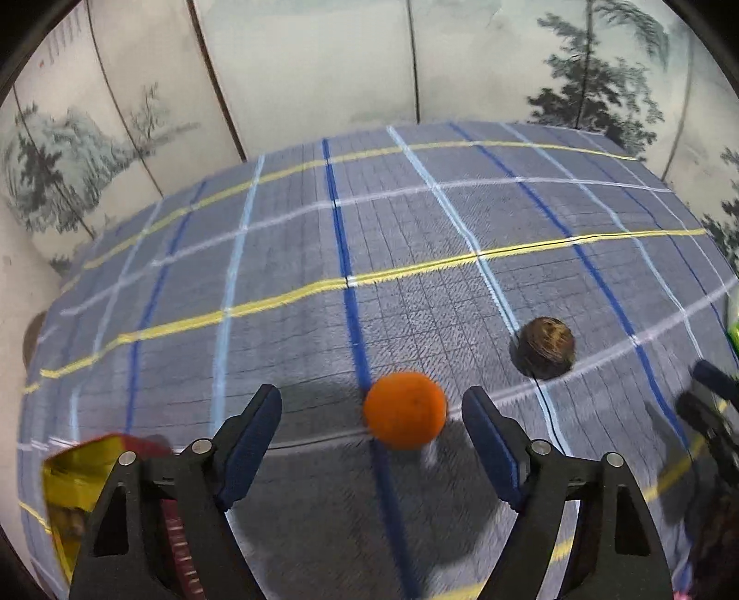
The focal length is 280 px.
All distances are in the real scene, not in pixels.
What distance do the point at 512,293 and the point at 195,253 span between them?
0.309 meters

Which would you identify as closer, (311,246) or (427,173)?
(311,246)

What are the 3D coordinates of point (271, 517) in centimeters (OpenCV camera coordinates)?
(-5.6, 11.6, 12.3)

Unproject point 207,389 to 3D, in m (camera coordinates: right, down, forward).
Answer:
(-0.115, 0.055, 0.172)

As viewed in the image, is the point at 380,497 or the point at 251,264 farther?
the point at 251,264

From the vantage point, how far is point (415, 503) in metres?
0.122

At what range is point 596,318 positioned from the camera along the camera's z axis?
0.541 feet

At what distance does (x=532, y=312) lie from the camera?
17.6 centimetres

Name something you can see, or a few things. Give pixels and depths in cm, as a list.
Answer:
- plaid tablecloth (369,240): 23.3 cm
- orange fruit (405,410): 12.4 cm
- dark brown round fruit (547,346): 13.7 cm

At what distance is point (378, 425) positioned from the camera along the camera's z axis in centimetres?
12.4

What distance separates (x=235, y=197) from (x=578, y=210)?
16.30 inches

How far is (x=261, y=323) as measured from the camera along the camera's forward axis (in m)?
0.198

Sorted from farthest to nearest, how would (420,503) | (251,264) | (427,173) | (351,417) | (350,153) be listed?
1. (350,153)
2. (427,173)
3. (251,264)
4. (351,417)
5. (420,503)

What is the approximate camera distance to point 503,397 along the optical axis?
14.8cm

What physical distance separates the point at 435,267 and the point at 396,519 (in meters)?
0.172

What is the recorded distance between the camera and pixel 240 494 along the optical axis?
6.6cm

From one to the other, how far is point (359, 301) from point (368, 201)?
0.124 m

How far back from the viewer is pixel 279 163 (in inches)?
14.01
